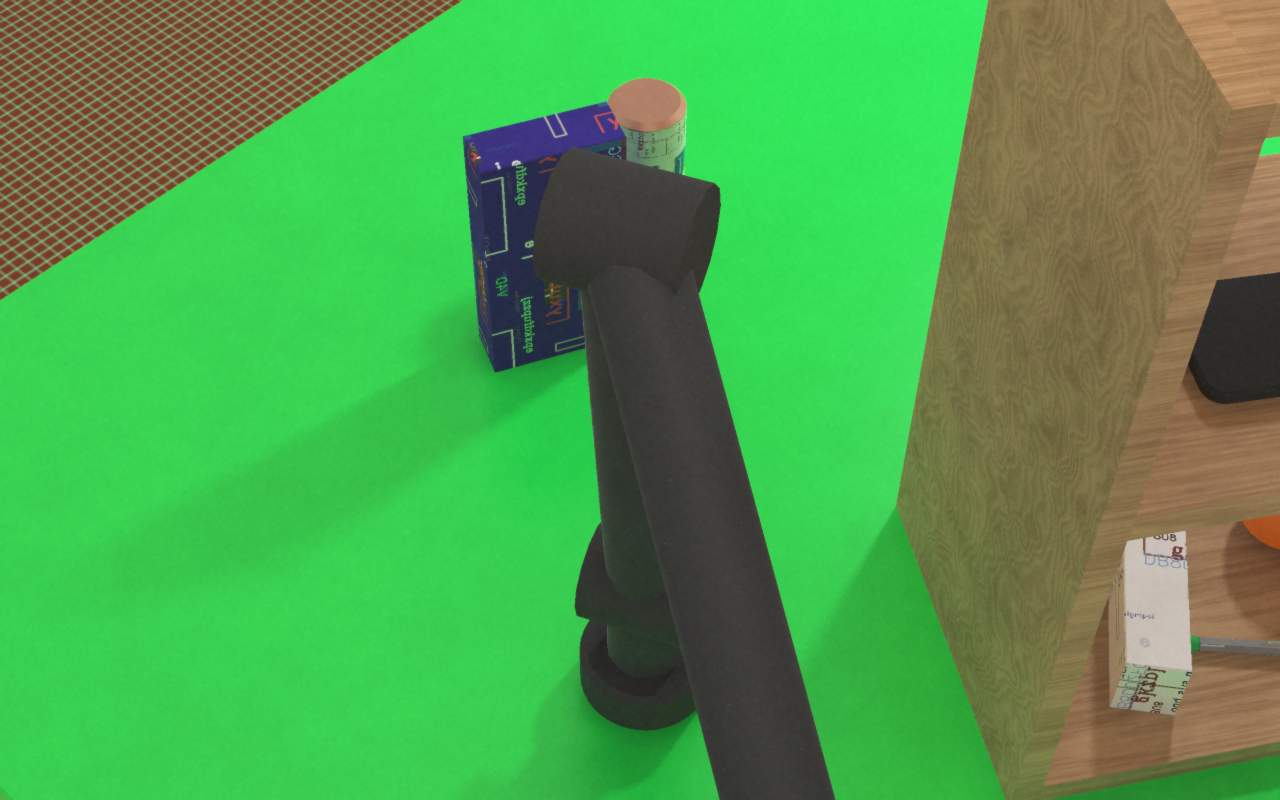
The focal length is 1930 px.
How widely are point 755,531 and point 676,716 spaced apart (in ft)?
1.20

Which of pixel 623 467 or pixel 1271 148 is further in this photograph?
pixel 1271 148

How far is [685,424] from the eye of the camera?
0.78 metres

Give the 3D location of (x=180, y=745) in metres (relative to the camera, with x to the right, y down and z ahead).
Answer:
(-0.267, 0.201, 1.120)

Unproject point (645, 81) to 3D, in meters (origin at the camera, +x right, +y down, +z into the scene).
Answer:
(0.004, -0.214, 1.298)

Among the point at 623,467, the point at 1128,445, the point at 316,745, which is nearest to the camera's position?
the point at 1128,445

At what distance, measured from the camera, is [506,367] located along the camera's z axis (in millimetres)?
1306

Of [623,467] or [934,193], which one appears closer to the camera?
[623,467]

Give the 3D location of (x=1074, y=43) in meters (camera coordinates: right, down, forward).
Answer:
(0.187, -0.154, 0.832)

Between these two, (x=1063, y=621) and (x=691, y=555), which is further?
(x=1063, y=621)

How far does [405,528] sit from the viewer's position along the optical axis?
48.11 inches

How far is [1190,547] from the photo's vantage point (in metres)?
1.20

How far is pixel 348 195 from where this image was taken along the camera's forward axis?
141.7 cm

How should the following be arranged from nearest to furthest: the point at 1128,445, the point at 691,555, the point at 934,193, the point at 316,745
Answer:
1. the point at 691,555
2. the point at 1128,445
3. the point at 316,745
4. the point at 934,193

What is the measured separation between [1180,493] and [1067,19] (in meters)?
0.23

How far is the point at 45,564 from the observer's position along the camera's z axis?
120.2cm

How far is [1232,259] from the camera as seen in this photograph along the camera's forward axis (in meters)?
1.00

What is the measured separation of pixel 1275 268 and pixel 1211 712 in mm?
277

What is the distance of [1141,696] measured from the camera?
1108 millimetres

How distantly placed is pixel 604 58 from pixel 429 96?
5.60 inches

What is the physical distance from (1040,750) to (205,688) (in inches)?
19.12

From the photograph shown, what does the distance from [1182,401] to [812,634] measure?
0.32 m

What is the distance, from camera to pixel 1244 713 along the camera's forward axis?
1120 millimetres
